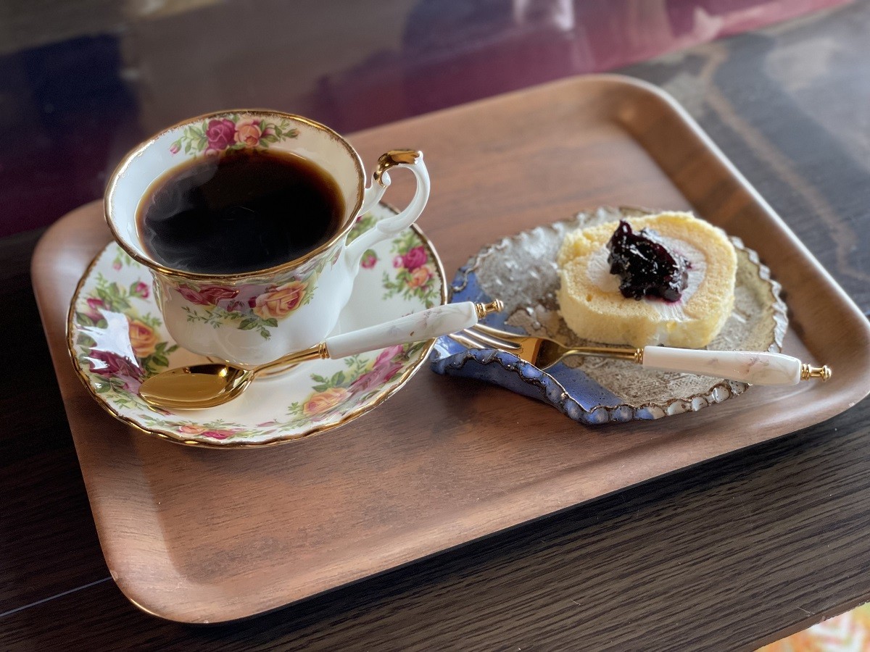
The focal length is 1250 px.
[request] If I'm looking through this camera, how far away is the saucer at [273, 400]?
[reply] 463 millimeters.
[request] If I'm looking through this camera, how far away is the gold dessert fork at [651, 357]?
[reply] 452 millimeters.
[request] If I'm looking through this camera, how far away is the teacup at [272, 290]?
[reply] 441 millimeters.
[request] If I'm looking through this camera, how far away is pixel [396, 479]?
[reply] 448 millimeters.
